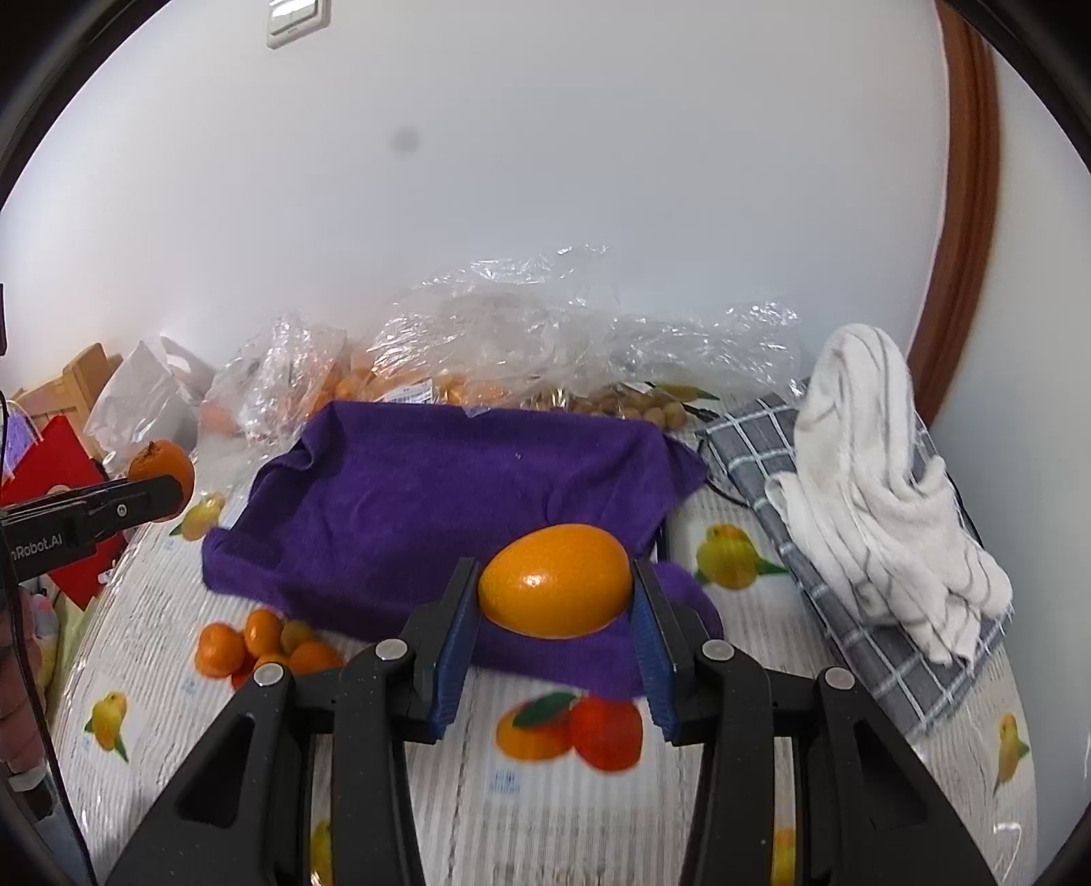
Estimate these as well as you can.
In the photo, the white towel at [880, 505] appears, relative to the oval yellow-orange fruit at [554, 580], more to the right.
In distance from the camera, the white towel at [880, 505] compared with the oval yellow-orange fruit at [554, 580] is farther.
